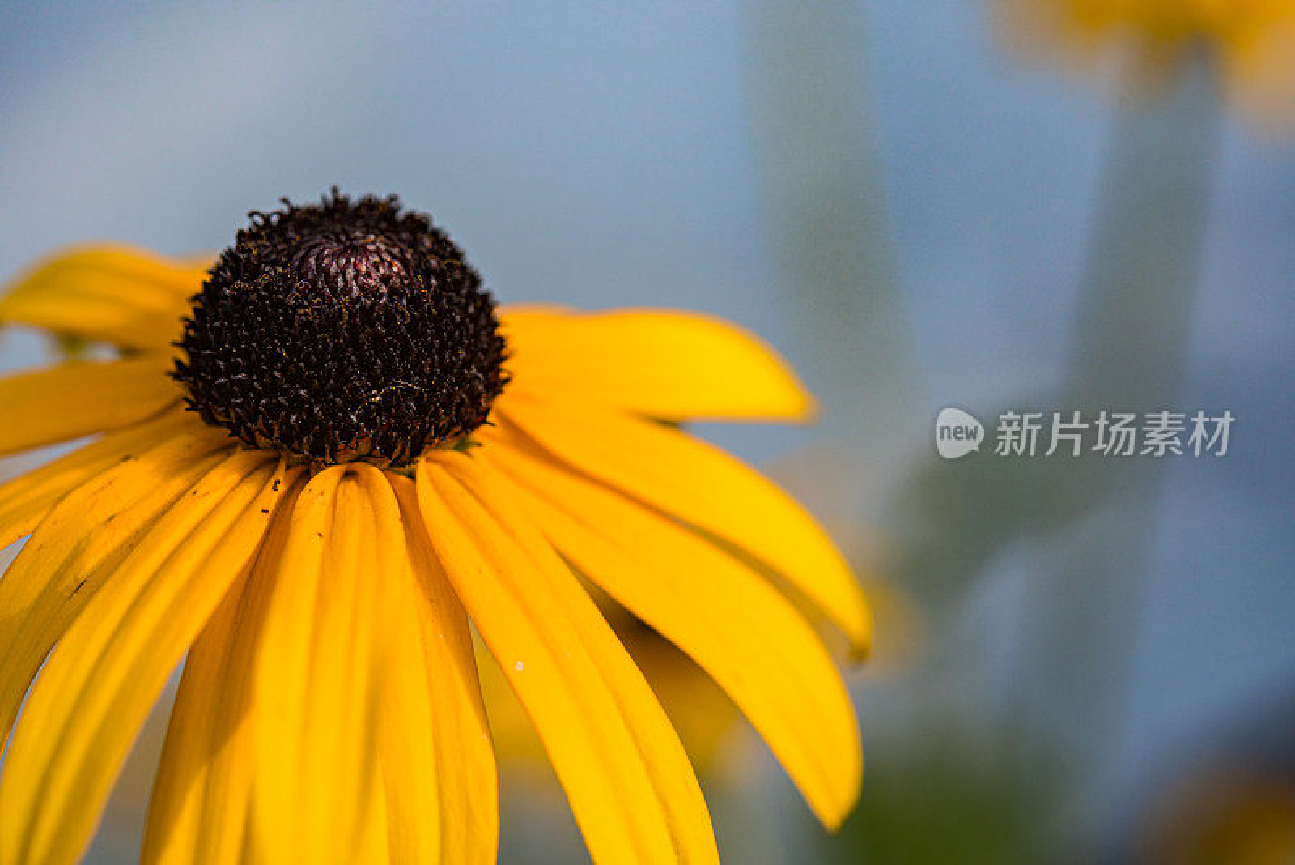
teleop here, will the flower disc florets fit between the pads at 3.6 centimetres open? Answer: yes
